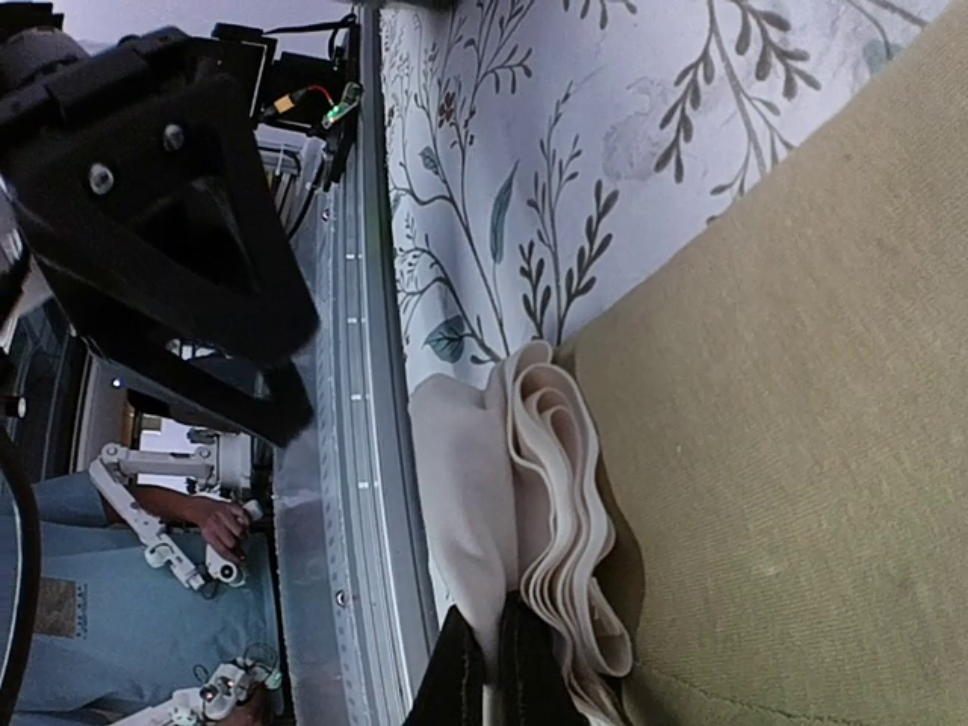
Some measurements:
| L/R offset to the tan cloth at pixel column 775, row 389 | right by 4 centimetres |
